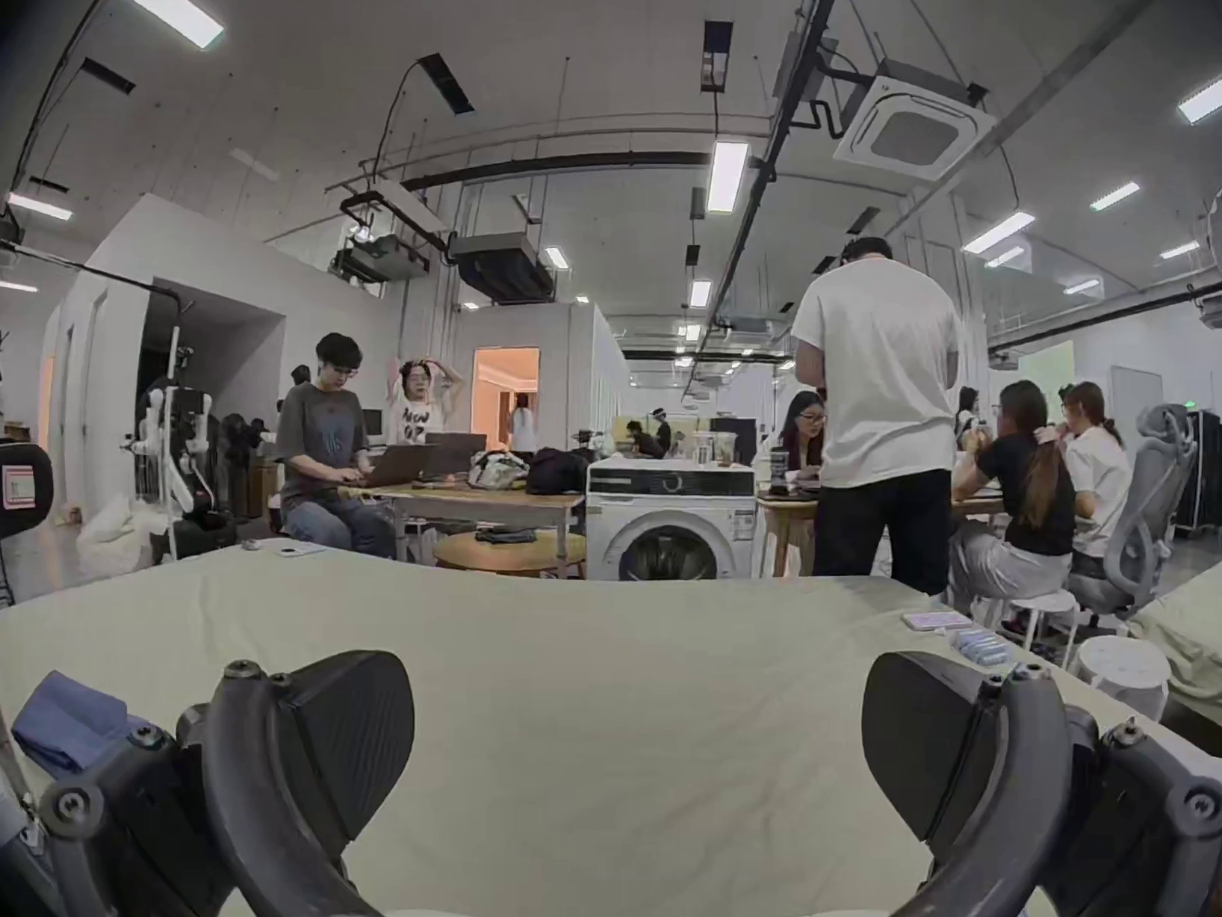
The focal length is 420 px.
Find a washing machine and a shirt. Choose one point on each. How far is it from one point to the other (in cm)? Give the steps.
Washing machine: at (659, 518), depth ≈ 144.4 cm
Shirt: at (883, 322), depth ≈ 103.9 cm
Offset in the image plane ≈ 86.0 cm
Depth offset = 144.4 − 103.9 = 40.5 cm
Straight-line distance = √(offset in the image plane² + depth offset²) = √(86.0² + 40.5²) = 95.1 cm
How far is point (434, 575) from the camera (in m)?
1.051
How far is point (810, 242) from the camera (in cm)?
752.2
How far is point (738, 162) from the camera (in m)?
3.142
